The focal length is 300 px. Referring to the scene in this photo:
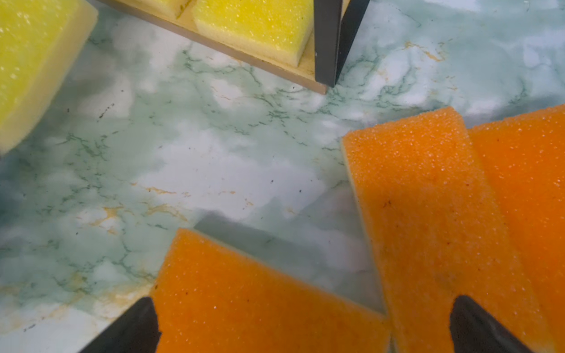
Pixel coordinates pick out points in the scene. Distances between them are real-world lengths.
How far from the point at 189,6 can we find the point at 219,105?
0.068 meters

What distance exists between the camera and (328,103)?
0.624 feet

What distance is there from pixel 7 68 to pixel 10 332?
0.432 ft

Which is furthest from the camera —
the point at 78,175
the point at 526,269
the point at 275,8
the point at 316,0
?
the point at 78,175

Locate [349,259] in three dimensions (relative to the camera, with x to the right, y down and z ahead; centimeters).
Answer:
(3.9, 4.3, 17.3)

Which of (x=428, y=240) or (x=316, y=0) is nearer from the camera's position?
(x=316, y=0)

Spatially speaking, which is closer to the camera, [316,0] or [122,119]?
[316,0]

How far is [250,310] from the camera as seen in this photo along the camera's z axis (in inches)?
6.13

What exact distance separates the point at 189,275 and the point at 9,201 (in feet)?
0.426

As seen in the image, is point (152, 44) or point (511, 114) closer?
point (511, 114)

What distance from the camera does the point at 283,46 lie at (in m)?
0.170

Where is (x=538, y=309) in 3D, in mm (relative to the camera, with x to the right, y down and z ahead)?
(119, 57, 139)

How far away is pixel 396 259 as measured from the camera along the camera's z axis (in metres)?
0.150

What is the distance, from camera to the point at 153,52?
210 mm

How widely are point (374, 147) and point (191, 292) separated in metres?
0.117

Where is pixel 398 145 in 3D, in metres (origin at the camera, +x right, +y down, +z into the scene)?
(0.064, -0.016, 0.160)

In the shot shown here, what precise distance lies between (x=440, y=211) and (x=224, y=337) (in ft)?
0.395

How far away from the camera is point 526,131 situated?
15.5 centimetres

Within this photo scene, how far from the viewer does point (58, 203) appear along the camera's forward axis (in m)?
0.196

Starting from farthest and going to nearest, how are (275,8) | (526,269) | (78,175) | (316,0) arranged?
(78,175), (275,8), (526,269), (316,0)

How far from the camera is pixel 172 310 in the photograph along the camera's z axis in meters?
0.159

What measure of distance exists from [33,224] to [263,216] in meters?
0.138

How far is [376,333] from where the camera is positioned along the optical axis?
0.484 ft
